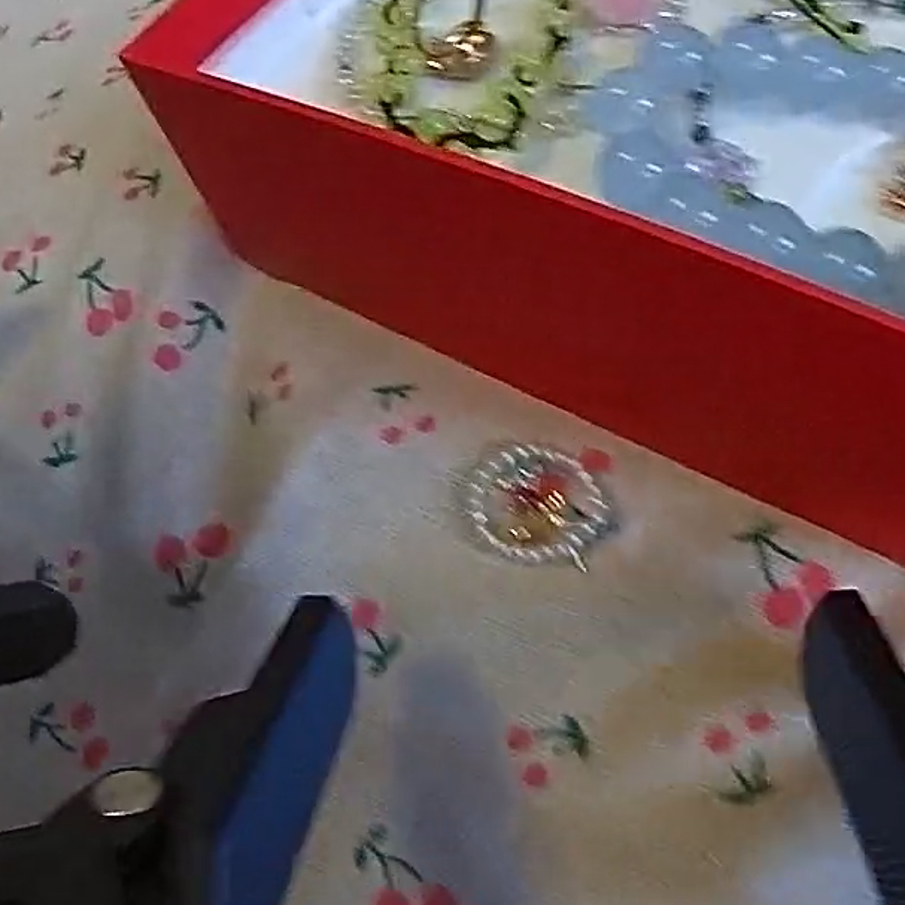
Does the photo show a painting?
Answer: No.
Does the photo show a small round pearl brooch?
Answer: Yes.
